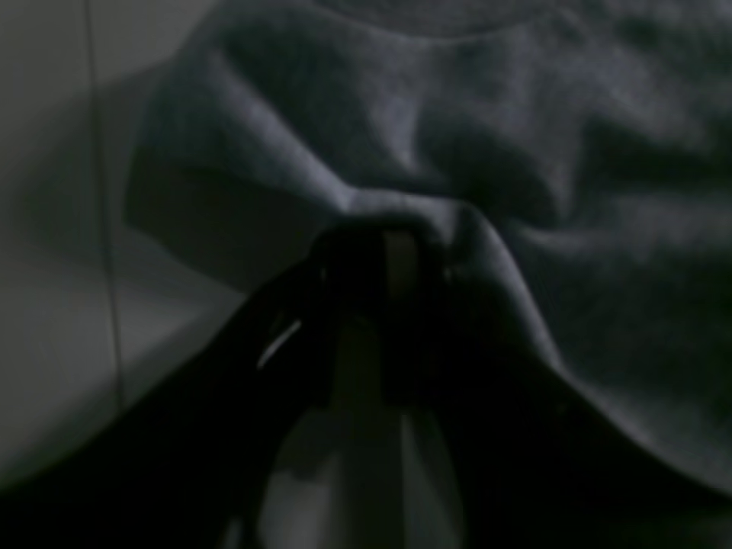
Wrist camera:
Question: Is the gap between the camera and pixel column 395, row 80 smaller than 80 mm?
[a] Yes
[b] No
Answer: b

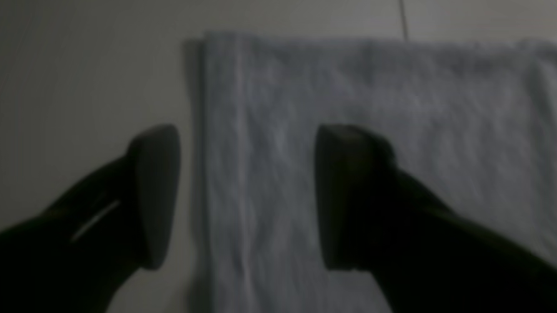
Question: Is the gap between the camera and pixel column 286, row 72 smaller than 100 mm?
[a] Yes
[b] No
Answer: b

